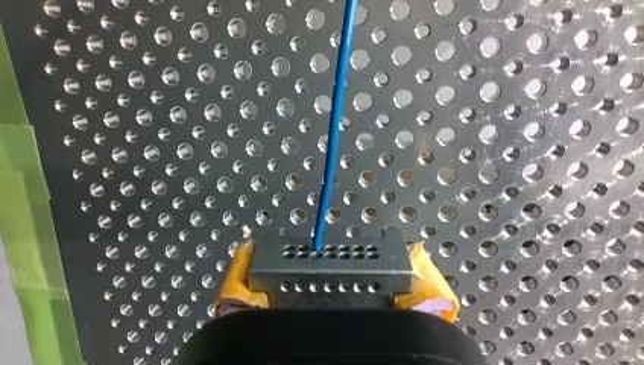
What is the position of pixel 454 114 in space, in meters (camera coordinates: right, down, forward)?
(0.063, -0.039, 0.222)

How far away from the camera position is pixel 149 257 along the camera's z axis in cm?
27.9

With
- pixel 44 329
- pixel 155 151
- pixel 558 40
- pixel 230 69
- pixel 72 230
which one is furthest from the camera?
pixel 44 329

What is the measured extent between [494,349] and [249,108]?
0.19 meters

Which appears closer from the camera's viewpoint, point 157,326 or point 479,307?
point 479,307

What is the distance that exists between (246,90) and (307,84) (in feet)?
0.10

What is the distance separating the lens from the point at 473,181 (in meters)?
0.23

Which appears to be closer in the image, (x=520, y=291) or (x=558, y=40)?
(x=558, y=40)

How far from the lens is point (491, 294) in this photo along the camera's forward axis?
9.74 inches

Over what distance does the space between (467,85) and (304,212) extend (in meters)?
0.10

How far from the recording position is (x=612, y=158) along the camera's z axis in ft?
0.71

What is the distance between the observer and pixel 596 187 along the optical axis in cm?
22.3

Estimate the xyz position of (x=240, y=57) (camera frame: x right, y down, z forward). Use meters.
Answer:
(-0.042, -0.070, 0.232)

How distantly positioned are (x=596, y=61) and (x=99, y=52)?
0.802 feet

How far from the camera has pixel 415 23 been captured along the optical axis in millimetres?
213

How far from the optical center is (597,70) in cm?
20.6

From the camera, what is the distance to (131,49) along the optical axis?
24.1cm
